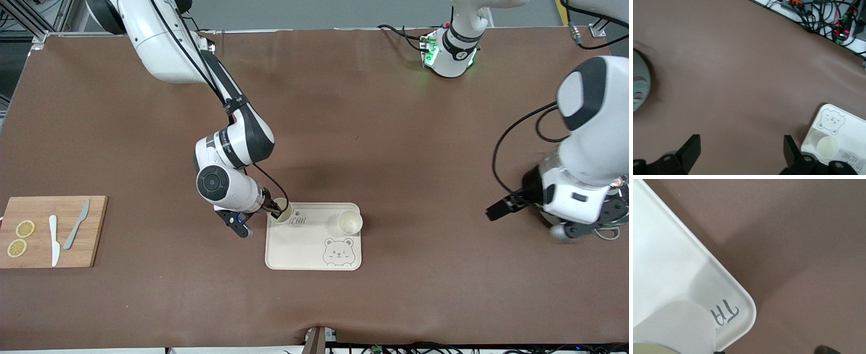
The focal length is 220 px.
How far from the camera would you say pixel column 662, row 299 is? 23.4 cm
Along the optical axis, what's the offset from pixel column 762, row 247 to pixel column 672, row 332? -10.6 cm
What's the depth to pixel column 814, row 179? 21.5 cm
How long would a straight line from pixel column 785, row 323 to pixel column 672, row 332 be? 15.9 cm
